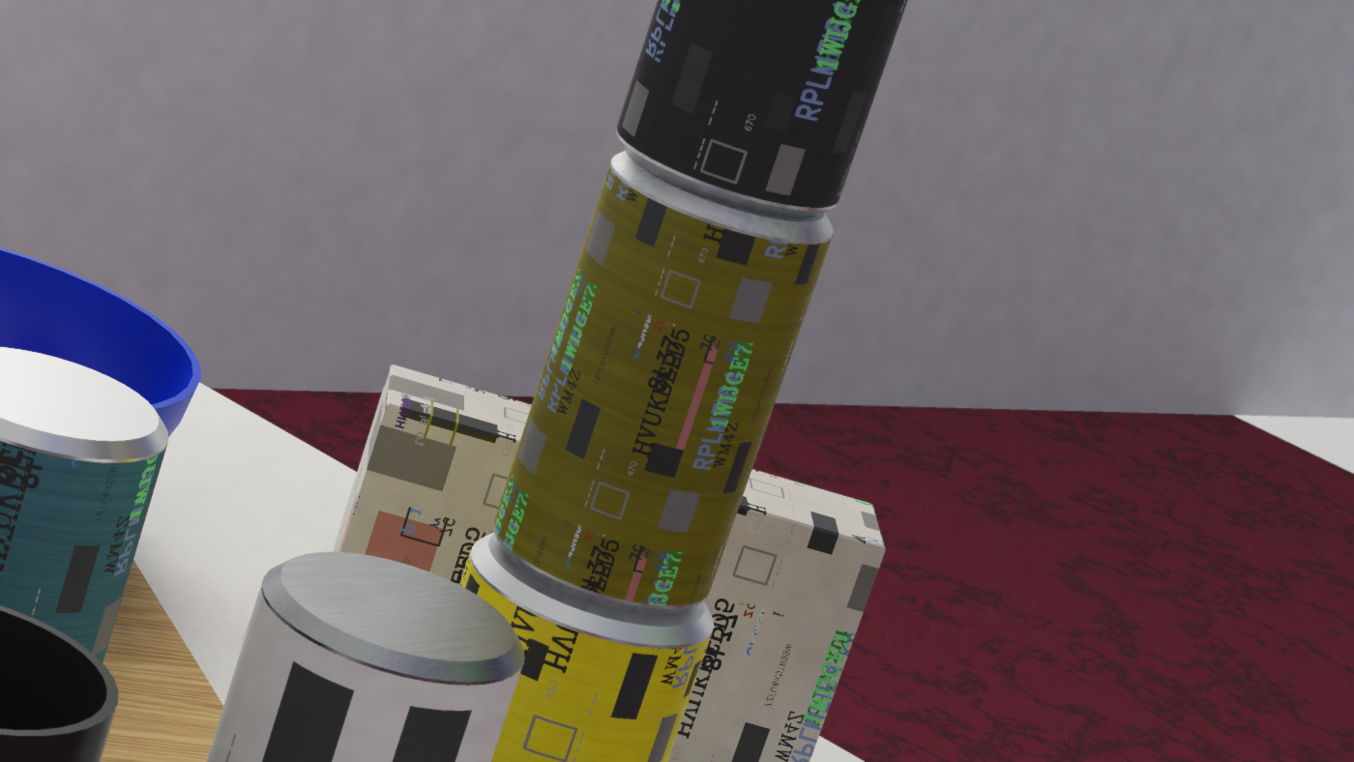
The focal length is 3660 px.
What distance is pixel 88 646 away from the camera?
1.057 m

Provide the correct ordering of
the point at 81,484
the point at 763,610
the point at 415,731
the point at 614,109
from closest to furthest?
the point at 415,731, the point at 81,484, the point at 763,610, the point at 614,109

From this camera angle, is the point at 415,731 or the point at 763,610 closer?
the point at 415,731

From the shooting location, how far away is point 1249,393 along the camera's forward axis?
5.777 m

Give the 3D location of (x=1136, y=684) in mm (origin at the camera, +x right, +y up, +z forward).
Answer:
(551, -363, 4382)

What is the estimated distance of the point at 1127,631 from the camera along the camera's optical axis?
4.561 meters

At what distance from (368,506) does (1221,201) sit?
4.426 metres

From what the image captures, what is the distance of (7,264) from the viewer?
4.349ft

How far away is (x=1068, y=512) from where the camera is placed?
4.971 m

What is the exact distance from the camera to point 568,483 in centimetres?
103.0

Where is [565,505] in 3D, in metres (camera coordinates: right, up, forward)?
(-0.031, -0.035, 1.031)

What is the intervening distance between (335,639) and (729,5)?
0.201 m

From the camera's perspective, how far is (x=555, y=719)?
1.036 metres

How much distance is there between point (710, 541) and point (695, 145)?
0.387ft

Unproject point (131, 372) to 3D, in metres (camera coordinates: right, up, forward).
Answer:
(-0.195, 0.003, 1.306)

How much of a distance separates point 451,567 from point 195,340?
3121 mm

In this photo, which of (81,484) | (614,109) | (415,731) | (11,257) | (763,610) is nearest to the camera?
(415,731)

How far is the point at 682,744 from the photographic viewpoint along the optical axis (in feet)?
4.018

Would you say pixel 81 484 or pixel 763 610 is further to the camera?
pixel 763 610

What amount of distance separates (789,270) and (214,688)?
277 mm

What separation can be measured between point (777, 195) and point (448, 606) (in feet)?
0.473

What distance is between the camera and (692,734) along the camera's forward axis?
122.4 cm

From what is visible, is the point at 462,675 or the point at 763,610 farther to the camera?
the point at 763,610
